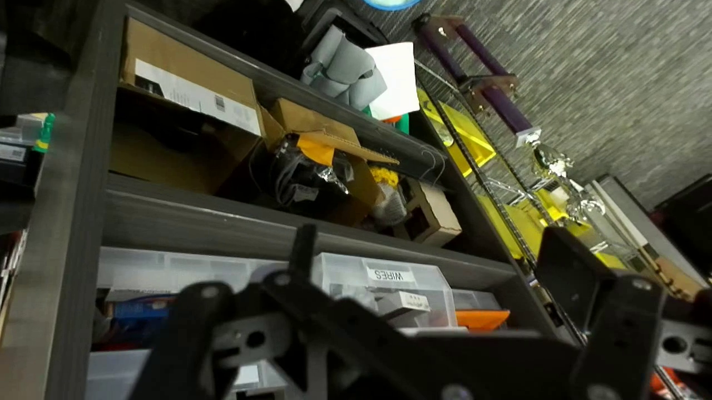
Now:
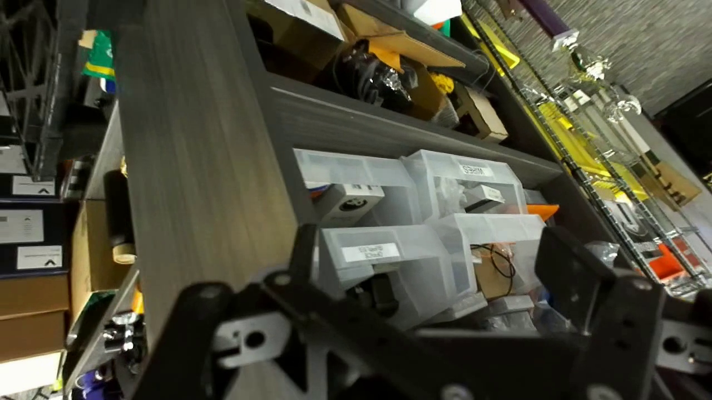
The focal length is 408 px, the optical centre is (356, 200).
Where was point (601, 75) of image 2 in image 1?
[563, 173]
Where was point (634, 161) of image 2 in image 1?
[632, 255]
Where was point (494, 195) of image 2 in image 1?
[416, 302]
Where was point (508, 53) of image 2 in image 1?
[486, 145]
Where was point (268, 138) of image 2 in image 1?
[66, 252]
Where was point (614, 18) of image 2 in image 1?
[598, 114]
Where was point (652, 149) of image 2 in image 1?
[651, 243]
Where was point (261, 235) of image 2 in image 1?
[37, 366]
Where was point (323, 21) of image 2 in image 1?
[238, 116]
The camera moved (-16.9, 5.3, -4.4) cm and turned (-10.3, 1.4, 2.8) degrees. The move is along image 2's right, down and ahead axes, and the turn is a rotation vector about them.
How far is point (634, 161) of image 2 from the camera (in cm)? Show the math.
Same point in image 1: (632, 255)
Lens distortion: small
Corrected for the turn = (632, 255) rotated by (10.3, -1.4, -2.8) degrees = (617, 168)
Shift in x = 617 - 634 = -17 px
Pixels from centre = 617 - 356 = 261 px
Depth = (focal length * move right - pixels from centre * move ahead) / shift = (408 * (-16.9) - 261 * (-4.4)) / (-17) = (-6895.2 - (-1148.4)) / (-17) = -5746.8 / (-17) = 338.0 cm
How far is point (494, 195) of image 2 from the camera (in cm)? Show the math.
Same point in image 1: (416, 302)
Lens distortion: small
Corrected for the turn = (416, 302) rotated by (10.3, -1.4, -2.8) degrees = (407, 224)
Shift in x = 407 - 494 = -87 px
Pixels from centre = 407 - 356 = 51 px
Depth = (focal length * move right - pixels from centre * move ahead) / shift = (408 * (-16.9) - 51 * (-4.4)) / (-87) = (-6895.2 - (-224.4)) / (-87) = -6670.8 / (-87) = 76.7 cm
